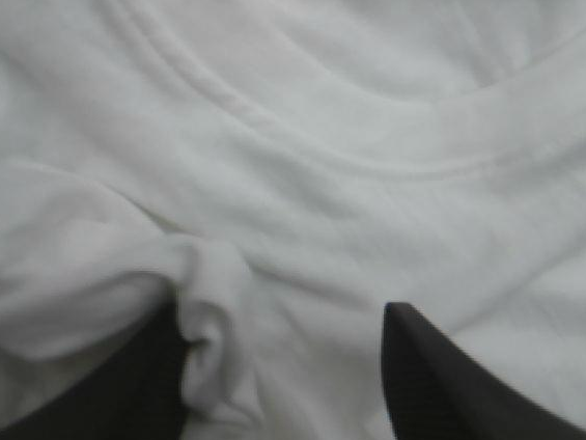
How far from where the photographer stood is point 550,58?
0.140 metres

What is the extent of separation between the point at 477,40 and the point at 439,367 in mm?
89

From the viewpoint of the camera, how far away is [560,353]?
171 millimetres

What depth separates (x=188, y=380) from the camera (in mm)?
113

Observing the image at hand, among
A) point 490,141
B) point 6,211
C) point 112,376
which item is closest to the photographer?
point 112,376

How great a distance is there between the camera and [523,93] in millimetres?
142

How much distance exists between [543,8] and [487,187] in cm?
4.9

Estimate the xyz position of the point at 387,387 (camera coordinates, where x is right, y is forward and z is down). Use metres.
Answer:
(0.021, 0.117, 0.037)

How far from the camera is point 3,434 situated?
0.069 m

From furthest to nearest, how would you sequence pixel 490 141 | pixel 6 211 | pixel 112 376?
pixel 490 141, pixel 6 211, pixel 112 376

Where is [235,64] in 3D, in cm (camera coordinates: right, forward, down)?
(-1.4, 12.7, -3.9)

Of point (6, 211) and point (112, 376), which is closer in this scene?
point (112, 376)

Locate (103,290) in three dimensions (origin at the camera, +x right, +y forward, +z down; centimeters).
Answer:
(-4.1, 11.0, 1.5)

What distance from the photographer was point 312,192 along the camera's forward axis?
0.461 ft

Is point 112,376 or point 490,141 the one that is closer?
point 112,376

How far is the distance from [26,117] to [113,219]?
33 mm

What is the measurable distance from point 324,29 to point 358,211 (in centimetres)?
4.9

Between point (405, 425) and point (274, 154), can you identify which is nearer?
point (405, 425)

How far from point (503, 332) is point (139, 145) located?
12.3cm

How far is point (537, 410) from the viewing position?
7.7 cm

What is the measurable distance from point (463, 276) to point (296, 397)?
6.1 centimetres

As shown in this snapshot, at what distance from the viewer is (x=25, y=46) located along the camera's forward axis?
0.387 ft

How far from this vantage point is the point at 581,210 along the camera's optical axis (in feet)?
0.512
